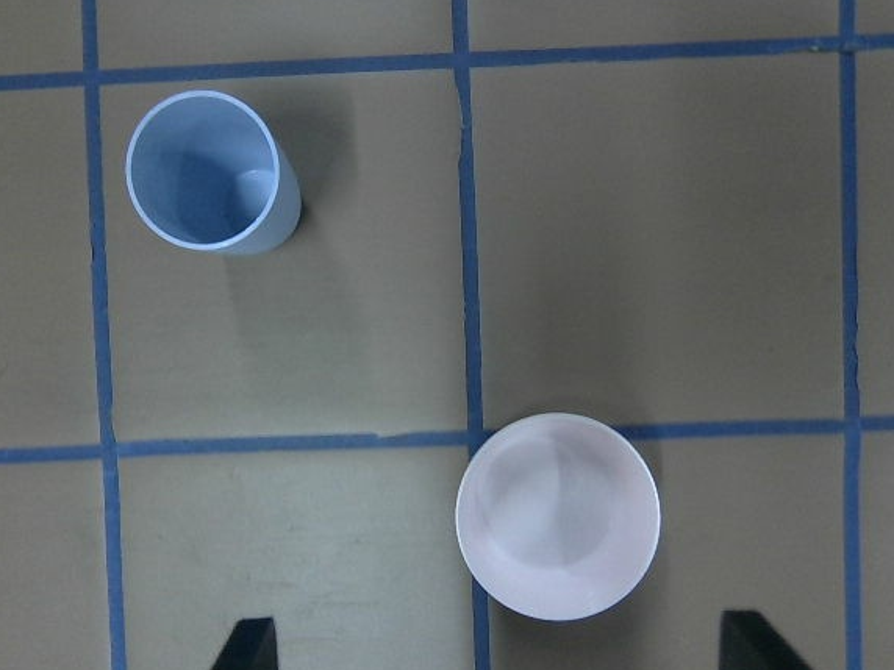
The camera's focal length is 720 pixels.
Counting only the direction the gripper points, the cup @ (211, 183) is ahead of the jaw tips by 29.7 centimeters.
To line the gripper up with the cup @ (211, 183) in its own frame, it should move 15.0 centimeters to the left and 14.1 centimeters up.
